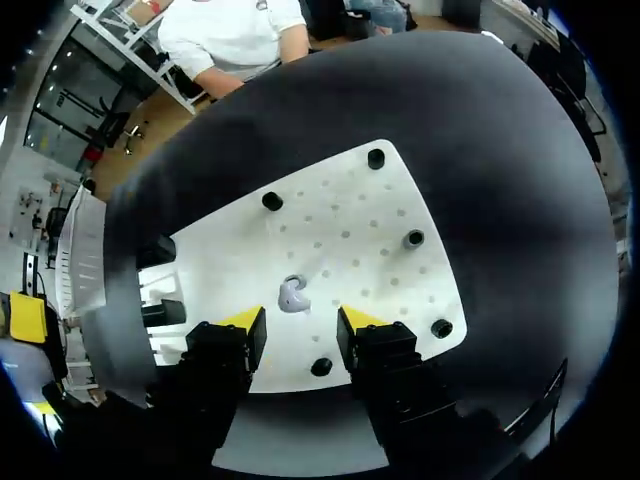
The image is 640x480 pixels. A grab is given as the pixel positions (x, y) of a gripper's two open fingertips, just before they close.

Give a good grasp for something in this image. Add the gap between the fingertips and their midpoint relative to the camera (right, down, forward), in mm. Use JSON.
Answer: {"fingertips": [[276, 302], [327, 279]], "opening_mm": 37, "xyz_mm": [-5, 37, 130]}

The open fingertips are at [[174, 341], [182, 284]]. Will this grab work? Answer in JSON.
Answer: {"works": true}

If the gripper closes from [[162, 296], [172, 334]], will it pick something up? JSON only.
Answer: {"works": true}

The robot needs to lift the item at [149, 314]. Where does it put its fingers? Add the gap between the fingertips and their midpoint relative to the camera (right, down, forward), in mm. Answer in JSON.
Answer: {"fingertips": [[164, 292], [173, 336]], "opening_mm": 43, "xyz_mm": [-132, 77, 158]}

